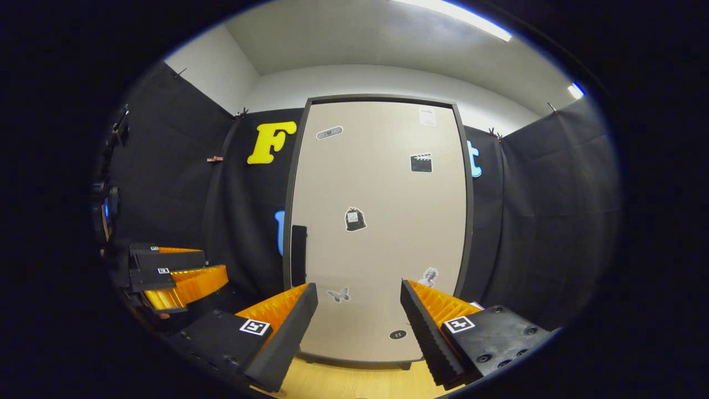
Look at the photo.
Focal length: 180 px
[request] How far into the scene is pixel <460, 120>, counting from the camera in m? Leave out the unit.
[reply] 0.319
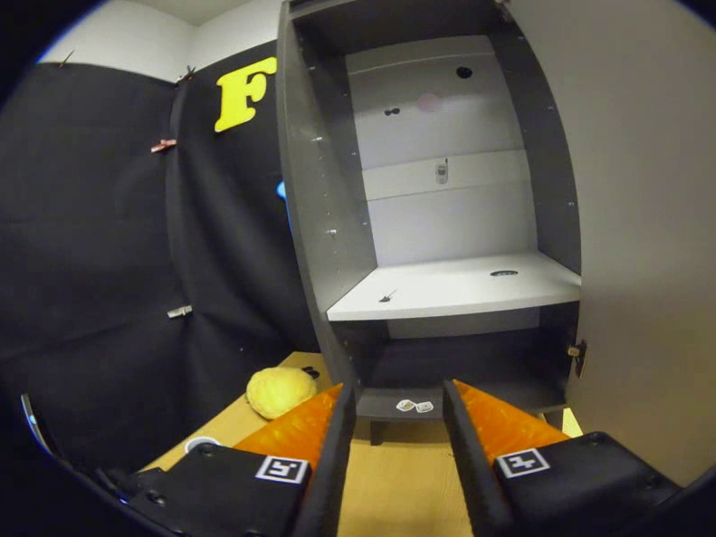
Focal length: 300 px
[request] How far into the scene is pixel <381, 388>, counting from the camera in m? Leave out the unit.
[reply] 0.469
